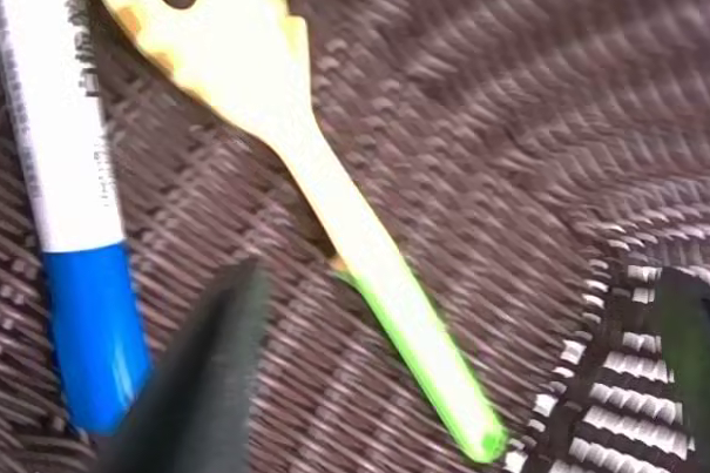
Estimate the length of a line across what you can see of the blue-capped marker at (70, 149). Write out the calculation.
True span ≈ 1.7 cm
Edges: (20, 160), (106, 142)
Apparent span = sqrt((106 - 20)^2 + (160 - 142)^2) = 88 px
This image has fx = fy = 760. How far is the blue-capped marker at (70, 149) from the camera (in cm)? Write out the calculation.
Distance from the camera = focal length * true span / apparent span = 760 * 1.7 / 88 = 14.7 cm
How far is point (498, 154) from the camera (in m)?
0.232
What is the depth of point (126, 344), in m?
0.161
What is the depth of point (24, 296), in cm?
16.8
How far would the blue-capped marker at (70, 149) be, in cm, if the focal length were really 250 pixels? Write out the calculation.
Distance from the camera = focal length * true span / apparent span = 250 * 1.7 / 88 = 4.8 cm
